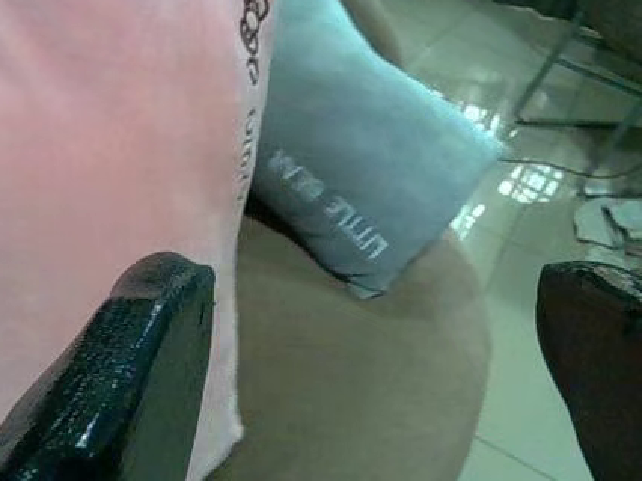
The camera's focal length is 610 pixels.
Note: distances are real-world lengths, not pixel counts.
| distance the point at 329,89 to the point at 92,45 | 37.1 centimetres |
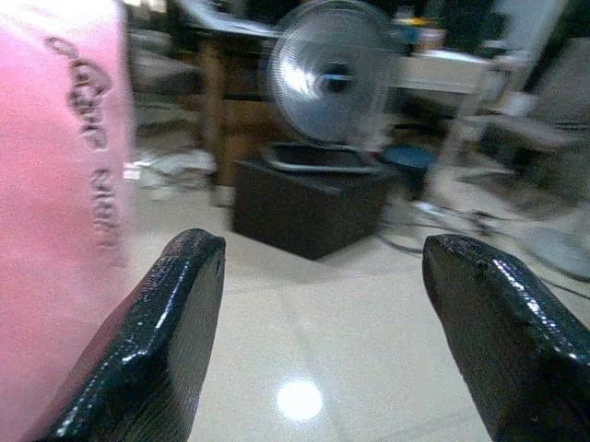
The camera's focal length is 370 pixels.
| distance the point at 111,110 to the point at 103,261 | 9.7 centimetres |
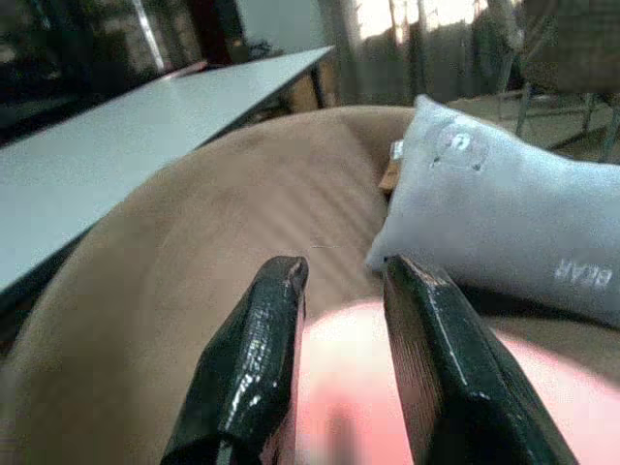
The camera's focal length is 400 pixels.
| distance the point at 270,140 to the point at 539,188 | 35.2 centimetres |
